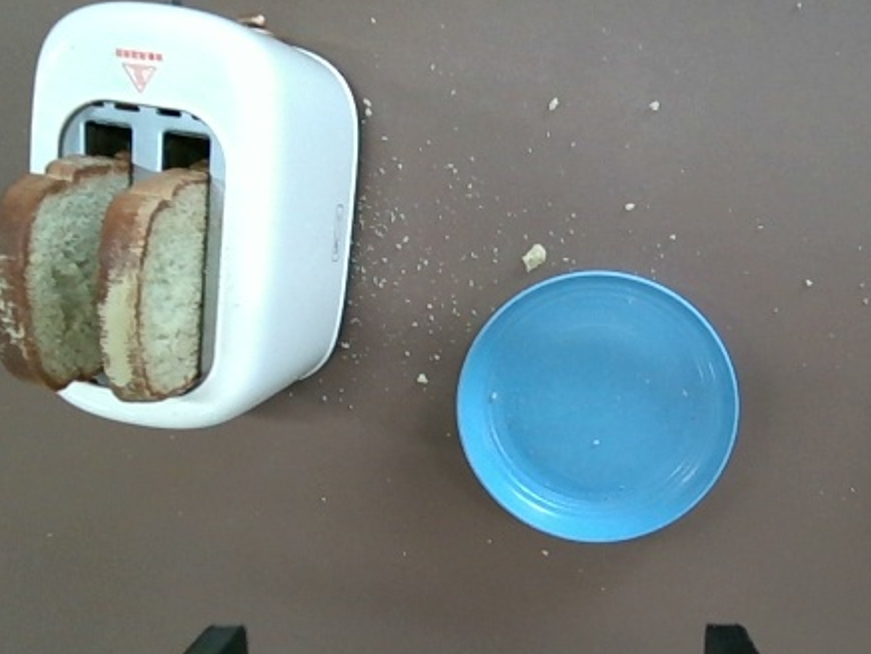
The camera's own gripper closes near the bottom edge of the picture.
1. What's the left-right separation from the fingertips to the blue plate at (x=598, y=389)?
right 2.4 in
